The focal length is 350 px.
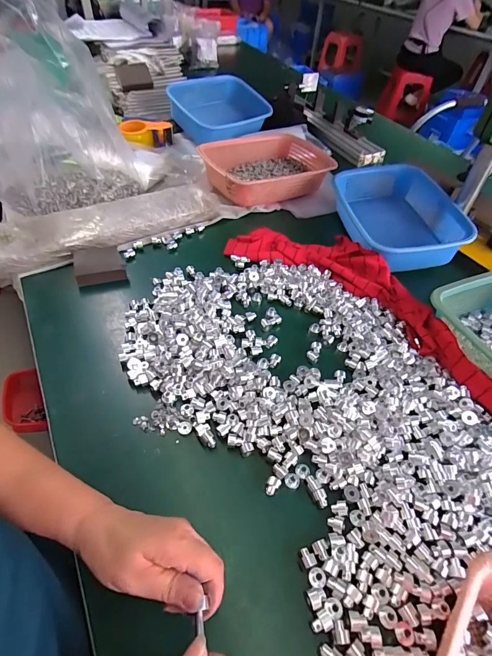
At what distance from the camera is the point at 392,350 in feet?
1.762

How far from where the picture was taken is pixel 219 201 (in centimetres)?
76.7

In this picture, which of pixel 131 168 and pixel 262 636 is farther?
pixel 131 168

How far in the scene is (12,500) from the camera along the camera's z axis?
0.302 meters

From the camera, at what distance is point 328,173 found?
816mm

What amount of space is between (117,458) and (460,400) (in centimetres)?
44.3

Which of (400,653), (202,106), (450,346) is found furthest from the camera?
(202,106)

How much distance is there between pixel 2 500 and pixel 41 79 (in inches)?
31.85

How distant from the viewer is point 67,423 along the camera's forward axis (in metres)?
0.436

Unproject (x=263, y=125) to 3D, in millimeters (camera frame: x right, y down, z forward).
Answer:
(49, -585, 1027)

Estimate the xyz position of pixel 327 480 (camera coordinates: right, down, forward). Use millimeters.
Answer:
(93, 174, 404)

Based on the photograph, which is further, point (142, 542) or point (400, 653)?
point (400, 653)

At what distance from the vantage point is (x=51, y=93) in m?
0.766

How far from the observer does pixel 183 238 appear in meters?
0.701

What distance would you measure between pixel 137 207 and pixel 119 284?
182 millimetres

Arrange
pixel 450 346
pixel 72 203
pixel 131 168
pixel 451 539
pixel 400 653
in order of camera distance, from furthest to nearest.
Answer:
pixel 131 168 → pixel 72 203 → pixel 450 346 → pixel 451 539 → pixel 400 653

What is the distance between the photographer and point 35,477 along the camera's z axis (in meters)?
0.323

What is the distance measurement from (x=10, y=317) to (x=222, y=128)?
44.18 inches

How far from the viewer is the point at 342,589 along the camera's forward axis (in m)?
0.337

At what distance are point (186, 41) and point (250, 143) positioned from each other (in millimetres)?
812

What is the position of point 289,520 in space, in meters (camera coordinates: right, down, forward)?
(0.047, 0.208, 0.384)

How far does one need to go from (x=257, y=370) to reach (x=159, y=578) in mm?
271

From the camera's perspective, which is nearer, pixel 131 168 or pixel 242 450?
pixel 242 450
